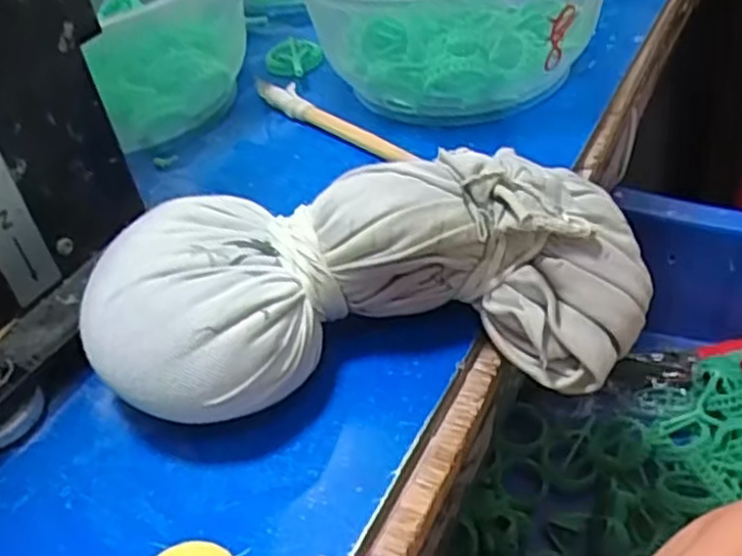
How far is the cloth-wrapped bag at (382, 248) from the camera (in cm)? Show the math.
Opposite edges: (78, 313), (647, 266)
True size ≈ 14.4 cm
Size in the image = sqrt((647 - 78)^2 + (313 - 266)^2) = 571 px
Focal length ≈ 750 px
Distance from the camera = focal length * true size / size in the image = 750 * 14.4 / 571 = 18.9 cm
